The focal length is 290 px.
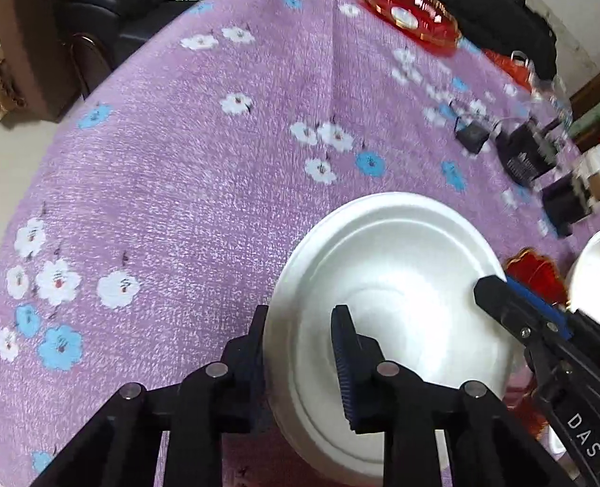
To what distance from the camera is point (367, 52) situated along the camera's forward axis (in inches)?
9.36

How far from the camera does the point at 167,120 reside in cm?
14.8

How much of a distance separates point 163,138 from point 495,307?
0.655 feet

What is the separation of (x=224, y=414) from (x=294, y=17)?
0.312 metres

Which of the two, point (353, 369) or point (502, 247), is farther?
point (502, 247)

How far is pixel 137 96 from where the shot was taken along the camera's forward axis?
14.6cm

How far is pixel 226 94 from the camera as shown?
6.58 inches

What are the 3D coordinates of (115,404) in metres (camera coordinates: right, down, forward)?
(-0.051, 0.045, 0.059)

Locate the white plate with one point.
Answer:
(402, 298)

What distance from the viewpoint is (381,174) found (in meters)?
0.189

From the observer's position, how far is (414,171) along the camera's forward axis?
0.656ft

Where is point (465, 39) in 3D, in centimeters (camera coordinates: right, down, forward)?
(26.6, -32.6, 32.3)

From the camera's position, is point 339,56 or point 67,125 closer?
point 67,125

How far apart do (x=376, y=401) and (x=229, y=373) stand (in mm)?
42

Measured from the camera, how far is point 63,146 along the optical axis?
0.406ft

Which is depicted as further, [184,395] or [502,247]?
[502,247]

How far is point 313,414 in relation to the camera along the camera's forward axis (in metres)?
0.100

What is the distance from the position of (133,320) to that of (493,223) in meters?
0.270
